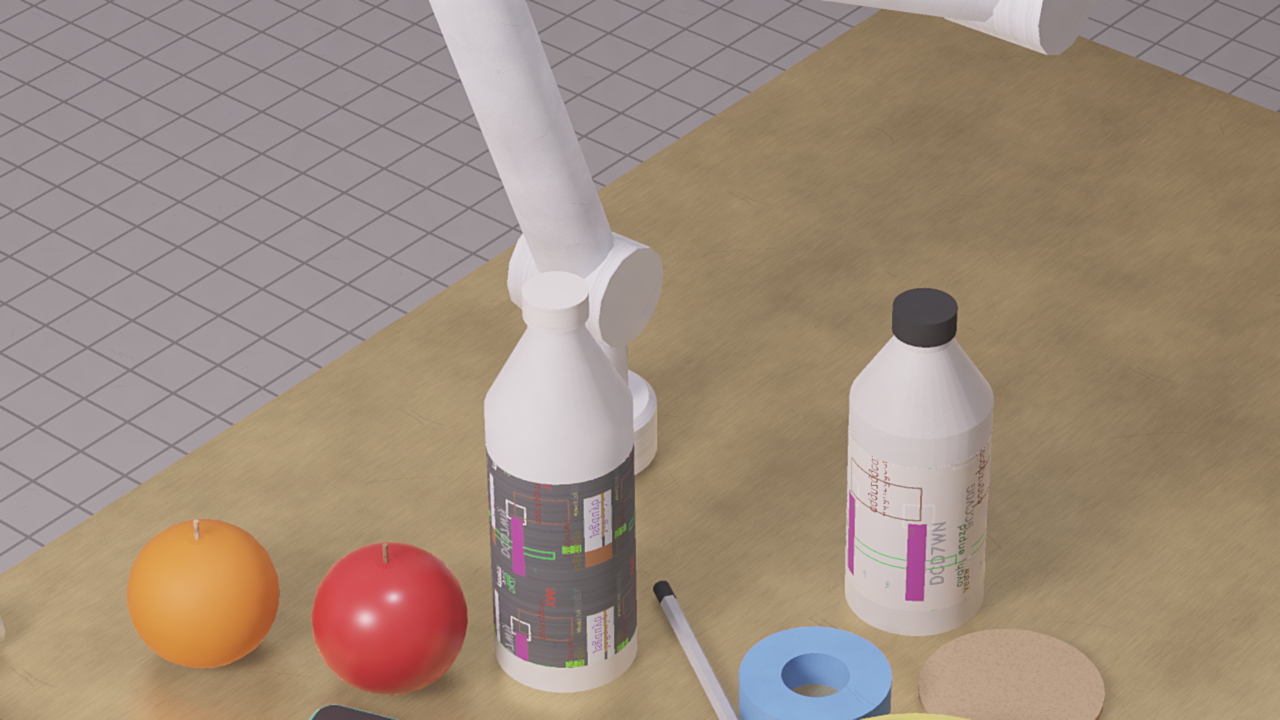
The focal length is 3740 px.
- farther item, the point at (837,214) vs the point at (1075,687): the point at (837,214)
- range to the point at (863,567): 1.8 m
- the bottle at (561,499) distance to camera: 1.7 m
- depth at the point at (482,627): 1.8 m
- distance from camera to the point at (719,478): 1.9 m
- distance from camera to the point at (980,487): 1.8 m
